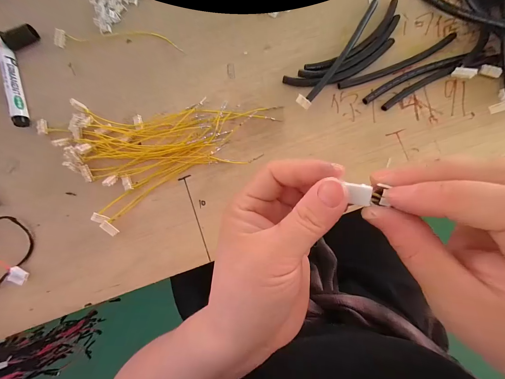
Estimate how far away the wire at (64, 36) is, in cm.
27.9
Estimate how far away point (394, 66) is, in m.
0.26
